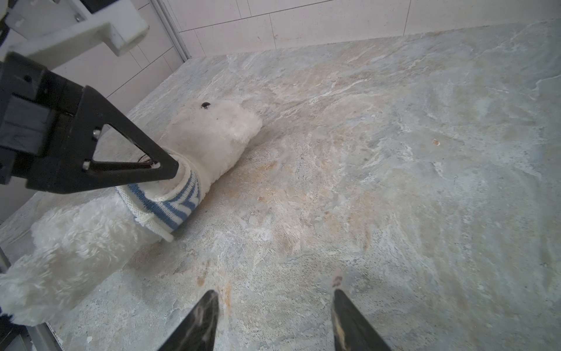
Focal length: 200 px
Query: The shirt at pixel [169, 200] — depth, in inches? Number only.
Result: 8.9
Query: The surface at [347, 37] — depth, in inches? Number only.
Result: 19.6
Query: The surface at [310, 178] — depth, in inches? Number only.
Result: 11.0
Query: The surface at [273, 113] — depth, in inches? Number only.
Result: 15.5
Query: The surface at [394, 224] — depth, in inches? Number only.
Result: 8.5
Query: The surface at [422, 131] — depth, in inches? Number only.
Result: 10.7
